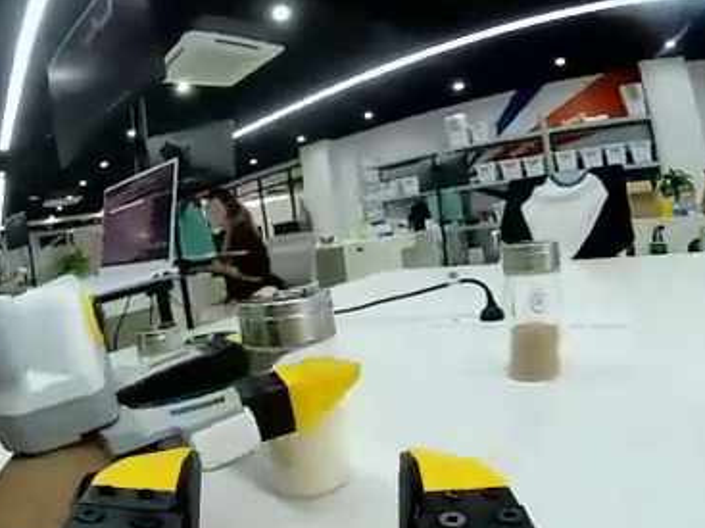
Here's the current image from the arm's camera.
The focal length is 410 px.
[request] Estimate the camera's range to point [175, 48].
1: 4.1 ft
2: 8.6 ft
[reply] 2: 8.6 ft
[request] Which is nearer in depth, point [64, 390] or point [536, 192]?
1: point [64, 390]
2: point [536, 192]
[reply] 1: point [64, 390]
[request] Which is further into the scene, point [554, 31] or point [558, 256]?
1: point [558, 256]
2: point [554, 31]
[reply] 2: point [554, 31]
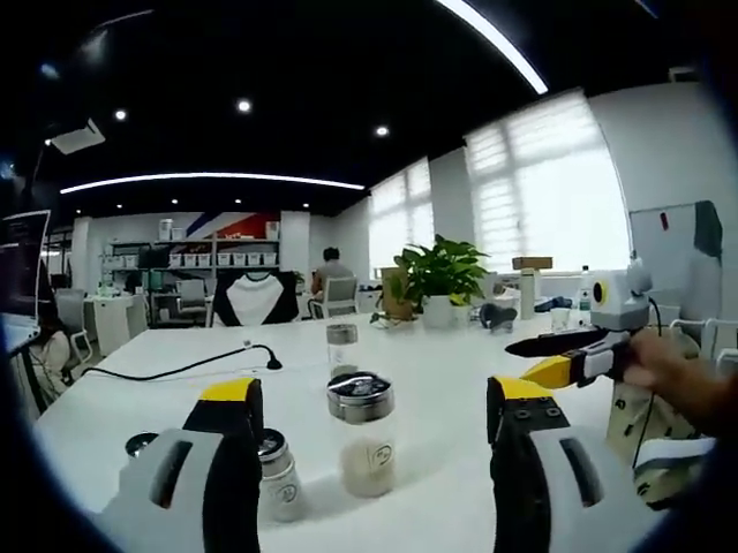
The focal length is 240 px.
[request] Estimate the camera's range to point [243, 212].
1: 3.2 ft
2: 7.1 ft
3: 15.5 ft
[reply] 3: 15.5 ft
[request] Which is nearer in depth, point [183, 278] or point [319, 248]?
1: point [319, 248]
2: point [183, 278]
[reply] 2: point [183, 278]
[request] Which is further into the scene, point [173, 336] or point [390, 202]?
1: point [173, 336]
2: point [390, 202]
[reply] 2: point [390, 202]
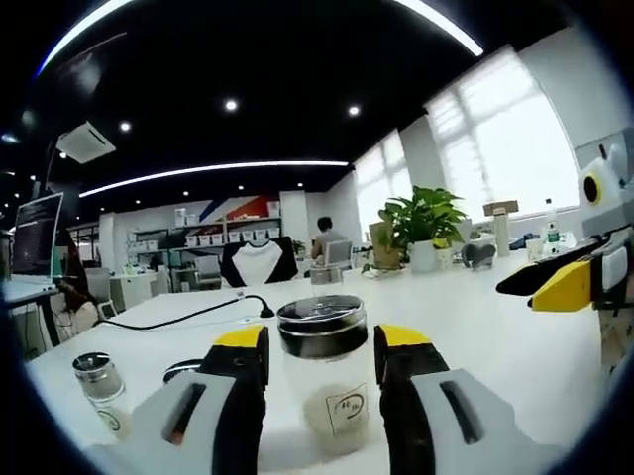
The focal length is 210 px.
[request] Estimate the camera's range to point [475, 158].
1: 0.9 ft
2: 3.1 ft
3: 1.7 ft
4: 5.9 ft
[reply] 4: 5.9 ft
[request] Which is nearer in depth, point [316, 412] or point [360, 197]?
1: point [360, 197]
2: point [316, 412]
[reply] 2: point [316, 412]
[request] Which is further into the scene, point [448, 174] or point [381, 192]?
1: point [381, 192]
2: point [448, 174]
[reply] 1: point [381, 192]
